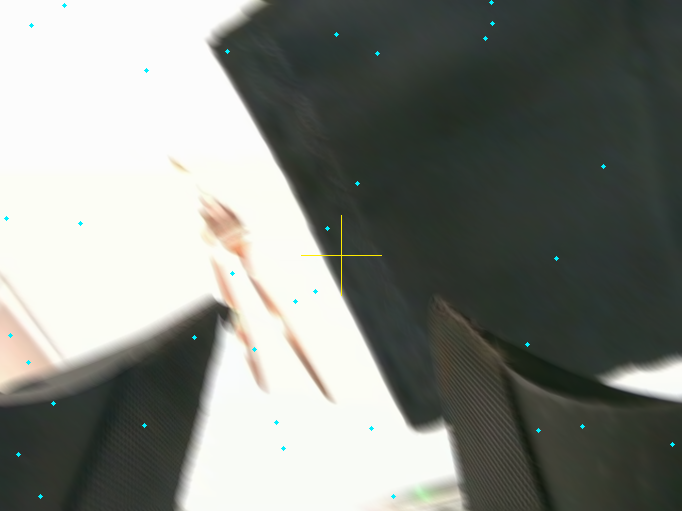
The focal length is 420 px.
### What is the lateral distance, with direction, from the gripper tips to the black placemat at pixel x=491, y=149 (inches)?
Right by 4.3 inches

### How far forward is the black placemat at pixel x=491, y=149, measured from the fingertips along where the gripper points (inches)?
Roughly 6.5 inches

